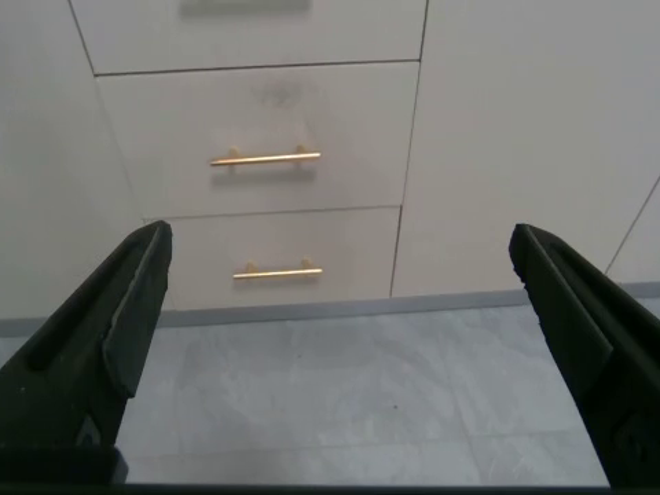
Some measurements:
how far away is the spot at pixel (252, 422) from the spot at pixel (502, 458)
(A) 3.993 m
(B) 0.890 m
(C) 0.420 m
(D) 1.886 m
(C) 0.420 m
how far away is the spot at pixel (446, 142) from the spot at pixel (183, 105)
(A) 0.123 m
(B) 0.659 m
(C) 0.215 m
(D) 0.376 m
(D) 0.376 m
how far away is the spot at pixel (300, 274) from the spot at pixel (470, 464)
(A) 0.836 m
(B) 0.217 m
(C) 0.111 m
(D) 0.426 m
(D) 0.426 m
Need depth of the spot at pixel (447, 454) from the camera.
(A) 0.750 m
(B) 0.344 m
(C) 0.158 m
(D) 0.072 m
(A) 0.750 m
